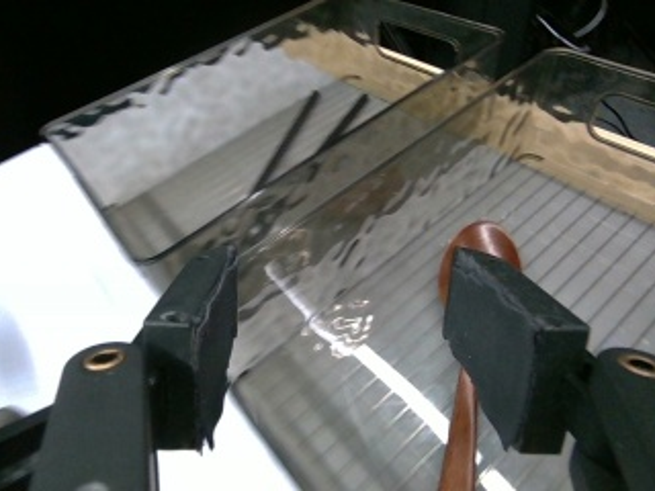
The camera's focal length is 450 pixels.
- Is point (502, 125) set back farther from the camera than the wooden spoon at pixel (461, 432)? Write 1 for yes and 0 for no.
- 1
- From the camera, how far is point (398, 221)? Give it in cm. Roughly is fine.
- 25 cm
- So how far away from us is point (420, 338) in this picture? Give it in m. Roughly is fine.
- 0.23 m
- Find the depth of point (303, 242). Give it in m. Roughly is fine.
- 0.21 m
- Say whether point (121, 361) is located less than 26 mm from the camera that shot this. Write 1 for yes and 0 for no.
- 0
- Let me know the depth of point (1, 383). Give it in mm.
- 243 mm
